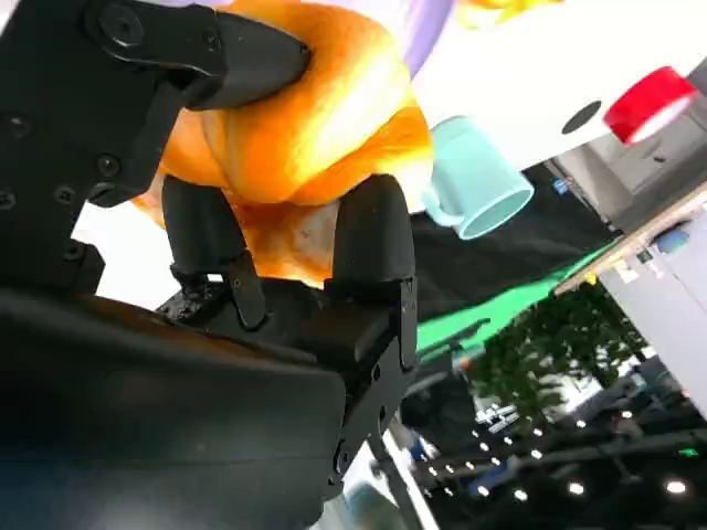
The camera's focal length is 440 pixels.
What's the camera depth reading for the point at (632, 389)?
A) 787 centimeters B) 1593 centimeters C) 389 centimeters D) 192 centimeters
C
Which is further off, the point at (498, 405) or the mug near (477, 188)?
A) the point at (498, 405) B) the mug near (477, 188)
A
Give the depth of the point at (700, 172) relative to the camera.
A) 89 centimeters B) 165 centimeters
B
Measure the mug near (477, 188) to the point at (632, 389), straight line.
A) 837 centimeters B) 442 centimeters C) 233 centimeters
B
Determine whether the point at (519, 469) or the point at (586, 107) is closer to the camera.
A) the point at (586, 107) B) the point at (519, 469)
A
